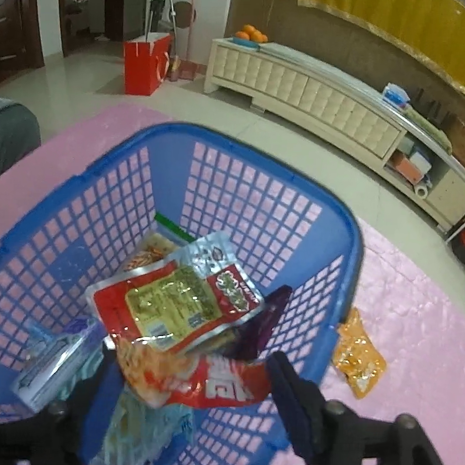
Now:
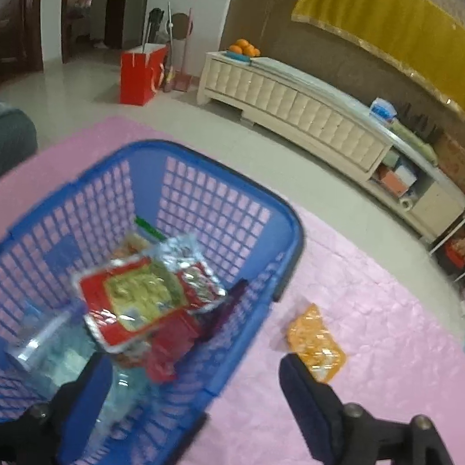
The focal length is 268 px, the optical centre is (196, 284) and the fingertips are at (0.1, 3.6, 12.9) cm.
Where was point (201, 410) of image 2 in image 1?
out of view
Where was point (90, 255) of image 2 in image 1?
[104, 262]
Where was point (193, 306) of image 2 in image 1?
[228, 318]
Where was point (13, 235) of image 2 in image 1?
[7, 245]
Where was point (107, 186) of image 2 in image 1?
[123, 179]
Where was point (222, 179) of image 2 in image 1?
[262, 168]
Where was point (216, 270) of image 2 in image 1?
[250, 273]
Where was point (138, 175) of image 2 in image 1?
[160, 164]
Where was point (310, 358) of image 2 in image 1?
[351, 367]
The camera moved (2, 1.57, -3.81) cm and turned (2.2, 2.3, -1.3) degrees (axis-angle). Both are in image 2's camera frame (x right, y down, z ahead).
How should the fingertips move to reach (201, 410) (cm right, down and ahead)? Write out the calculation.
In image 1: out of view, so can't triangulate
Estimated depth ≈ 12.3 cm
Right of the camera ≈ 0.3 cm
Down from the camera ≈ 6.2 cm
From the fingertips = (right, down, depth) − fingertips = (0.3, 6.2, 12.3) − (0.1, 3.6, 12.9) = (0.2, 2.6, -0.6) cm
Is that point where the fingertips would close? no
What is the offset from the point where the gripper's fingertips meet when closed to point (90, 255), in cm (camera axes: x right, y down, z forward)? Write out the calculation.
In image 1: (104, 262)
Lens distortion: small
Without the rotation = (104, 262) rotated by (-2.2, -2.3, 1.3) degrees = (92, 270)
Parallax in y = 270 − 255 = 15 px
Pixels from centre = 270 − 284 = -14 px
Depth = (focal length × move down − pixels from centre × move ahead) / parallax = (268 × 1.57 − (-14) × (-3.81)) / 15 = (420.76 − 53.34) / 15 = 367.42 / 15 = 24.5 cm
Right of the camera ≈ -10.3 cm
Down from the camera ≈ -2.8 cm
From the fingertips = (right, down, depth) − fingertips = (-10.3, -2.8, 24.5) − (0.1, 3.6, 12.9) = (-10.4, -6.4, 11.6) cm
Is that point where the fingertips would close? no
